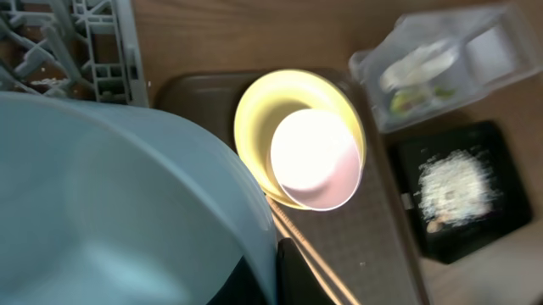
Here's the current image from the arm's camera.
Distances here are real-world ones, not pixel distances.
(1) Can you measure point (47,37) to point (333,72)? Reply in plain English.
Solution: About 34.4 cm apart.
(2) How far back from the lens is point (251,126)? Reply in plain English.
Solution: 33.7 cm, roughly.
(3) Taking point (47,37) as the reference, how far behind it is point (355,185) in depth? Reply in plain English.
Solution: 11.1 cm farther.
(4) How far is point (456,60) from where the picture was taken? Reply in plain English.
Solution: Its depth is about 54.9 cm.
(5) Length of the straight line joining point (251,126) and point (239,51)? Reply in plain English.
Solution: I get 11.7 cm.
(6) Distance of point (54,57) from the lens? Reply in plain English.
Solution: Roughly 27.3 cm.
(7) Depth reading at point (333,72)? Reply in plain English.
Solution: 42.5 cm.
